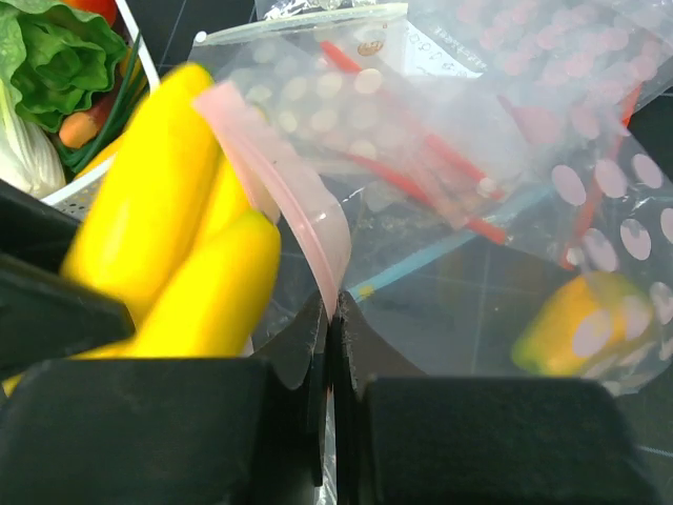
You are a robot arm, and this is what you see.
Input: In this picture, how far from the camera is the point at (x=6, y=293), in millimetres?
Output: It's about 121mm away.
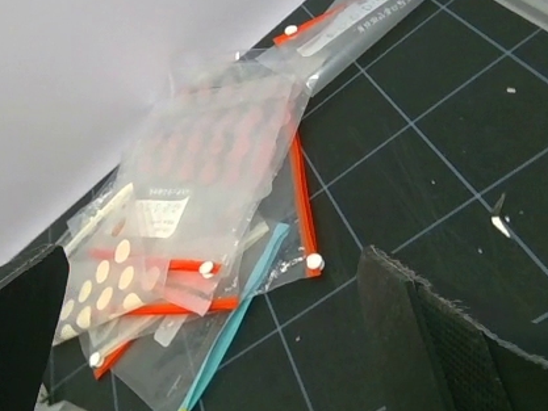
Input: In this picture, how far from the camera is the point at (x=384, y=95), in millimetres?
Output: It's about 547mm away.
